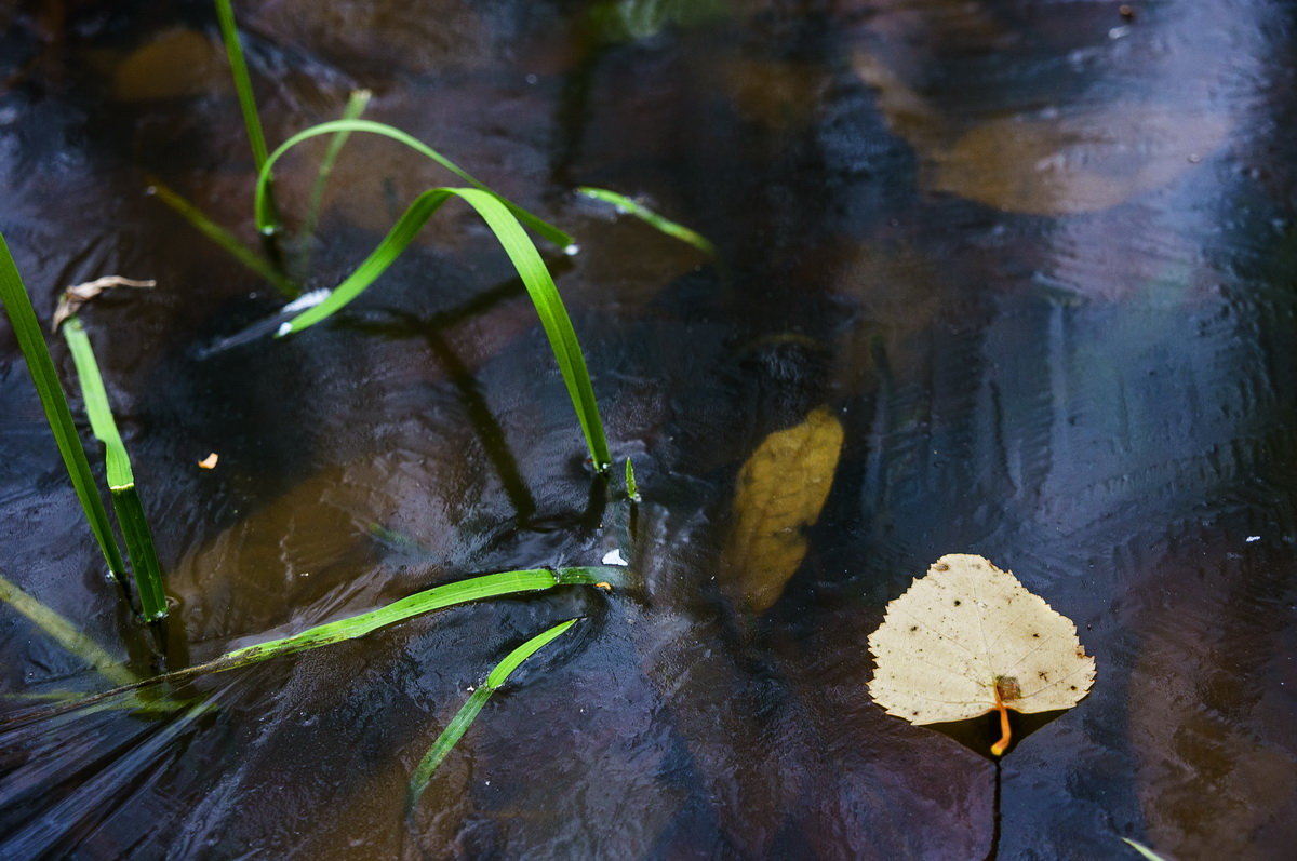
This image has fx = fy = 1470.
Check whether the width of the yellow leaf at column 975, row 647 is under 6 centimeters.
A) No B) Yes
B
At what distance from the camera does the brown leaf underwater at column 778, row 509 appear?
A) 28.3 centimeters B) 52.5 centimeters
A
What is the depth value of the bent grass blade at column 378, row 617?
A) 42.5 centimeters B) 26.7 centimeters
B
